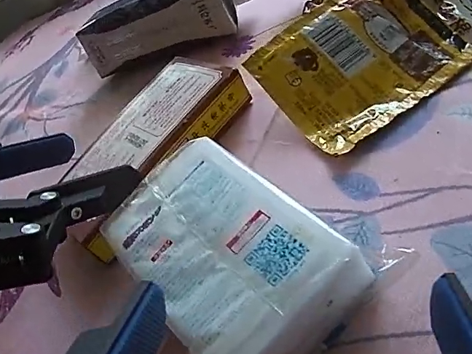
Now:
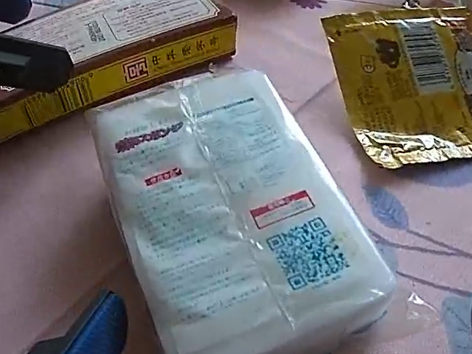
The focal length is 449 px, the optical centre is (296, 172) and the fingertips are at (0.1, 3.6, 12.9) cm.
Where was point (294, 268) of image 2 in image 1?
[269, 271]
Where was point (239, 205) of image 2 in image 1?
[217, 244]
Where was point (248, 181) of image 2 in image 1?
[218, 224]
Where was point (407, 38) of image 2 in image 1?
[316, 38]
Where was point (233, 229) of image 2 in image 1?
[219, 264]
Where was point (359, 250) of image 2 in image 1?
[314, 234]
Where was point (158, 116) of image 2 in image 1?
[143, 210]
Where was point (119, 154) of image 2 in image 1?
[127, 250]
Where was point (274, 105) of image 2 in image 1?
[220, 158]
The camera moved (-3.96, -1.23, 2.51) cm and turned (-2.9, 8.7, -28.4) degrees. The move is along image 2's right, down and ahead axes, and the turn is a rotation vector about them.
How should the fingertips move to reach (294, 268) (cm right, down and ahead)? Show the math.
Same point in image 1: (269, 271)
Lens distortion: small
Corrected for the turn = (269, 271) rotated by (2.9, -8.7, 28.4) degrees = (163, 209)
Parallax in x = 163 - 294 = -131 px
Pixels from centre = 163 - 296 = -133 px
Depth = (focal length * move right - pixels from centre * move ahead) / parallax = (449 * (-3.96) - (-133) * 2.51) / (-131) = (-1778.04 - (-333.83)) / (-131) = -1444.21 / (-131) = 11.0 cm
Right of the camera = (x - centre x) * depth / focal length = (294 - 296) * 11.0 / 449 = 0.0 cm
Down from the camera = (y - centre y) * depth / focal length = (268 - 172) * 11.0 / 449 = 2.4 cm
From the fingertips = (right, down, depth) - fingertips = (0.0, 2.4, 11.0) - (0.1, 3.6, 12.9) = (-0.1, -1.2, -1.9) cm
Between the fingers? maybe
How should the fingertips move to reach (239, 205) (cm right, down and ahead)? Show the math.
Same point in image 1: (217, 244)
Lens distortion: small
Corrected for the turn = (217, 244) rotated by (2.9, -8.7, 28.4) degrees = (127, 159)
Parallax in x = 127 - 239 = -112 px
Pixels from centre = 127 - 296 = -169 px
Depth = (focal length * move right - pixels from centre * move ahead) / parallax = (449 * (-3.96) - (-169) * 2.51) / (-112) = (-1778.04 - (-424.19)) / (-112) = -1353.85 / (-112) = 12.1 cm
Right of the camera = (x - centre x) * depth / focal length = (239 - 296) * 12.1 / 449 = -1.5 cm
Down from the camera = (y - centre y) * depth / focal length = (205 - 172) * 12.1 / 449 = 0.9 cm
From the fingertips = (right, down, depth) - fingertips = (-1.5, 0.9, 12.1) - (0.1, 3.6, 12.9) = (-1.6, -2.7, -0.8) cm
Between the fingers? no
